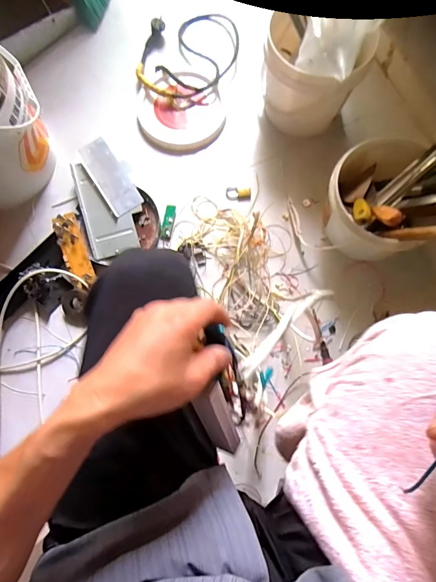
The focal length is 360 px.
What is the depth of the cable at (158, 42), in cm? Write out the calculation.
Edges: (141, 56), (238, 55)
Actual size ≈ 25.1 cm
Apparent size = √((238 − 141)² + (56 − 55)²) = 97 px
Depth = focal length × actual size / apparent size = 360 × 25.1 / 97 = 93.2 cm
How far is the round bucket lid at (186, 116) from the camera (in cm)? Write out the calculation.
Edges: (136, 115), (226, 115)
Actual size ≈ 22.6 cm
Apparent size = 226 − 136 = 90 px
Depth = focal length × actual size / apparent size = 360 × 22.6 / 90 = 90.4 cm
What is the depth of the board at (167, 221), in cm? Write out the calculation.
Edges: (172, 205), (164, 241)
Actual size ≈ 8.8 cm
Apparent size = √((172 − 164)² + (241 − 205)²) = 37 px
Depth = focal length × actual size / apparent size = 360 × 8.8 / 37 = 85.6 cm
